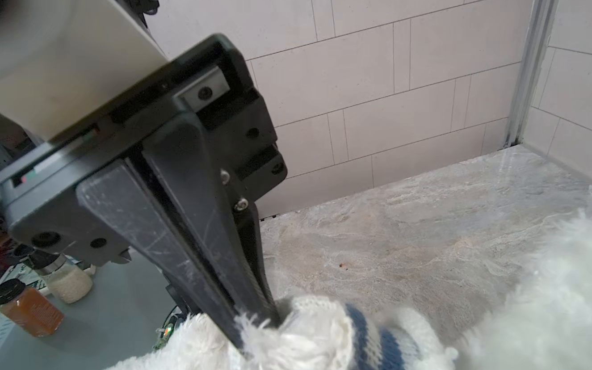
Prompt: distance from camera to the spot at pixel 322,107?
Response: Roughly 70.0 cm.

Prompt: From the camera, how far is the spot at pixel 121,38?
Response: Roughly 10.6 cm.

Prompt: Would the spot at pixel 241,75 be more than 8 cm from the camera in this shot? Yes or no?
Response: Yes.

Prompt: In this picture, how far from the camera is the spot at pixel 191,103?
Response: Roughly 12.9 cm.

Prompt: Guess how far the spot at pixel 561,1 is from the lens.
Response: Roughly 63.2 cm.

Prompt: From where the camera is, is the spot at pixel 582,345 the more distant one compared to the spot at pixel 252,22? Yes or no?
Response: No.

Prompt: distance from the spot at pixel 582,345 to the spot at pixel 561,1?
Response: Roughly 78.4 cm.

